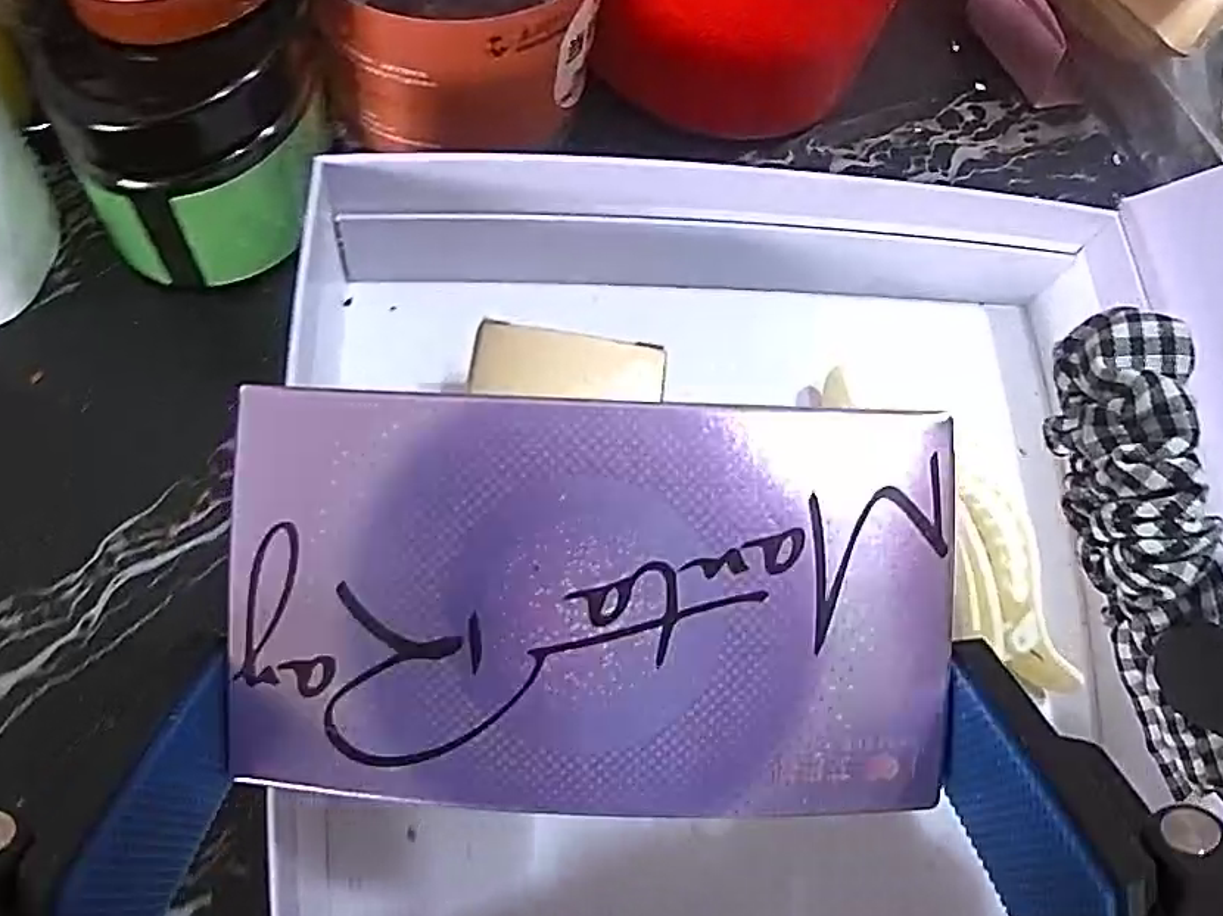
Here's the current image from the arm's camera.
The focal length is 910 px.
the spot where the purple box located at (x=590, y=595) is: what camera-relative move (left/right, up/down, forward/back) gets the tray located at (x=669, y=233) there? left: 23 mm; down: 64 mm; back: 134 mm
Is the purple box located at (x=590, y=595) narrow enough for the jaws at an opening of 30 mm? no
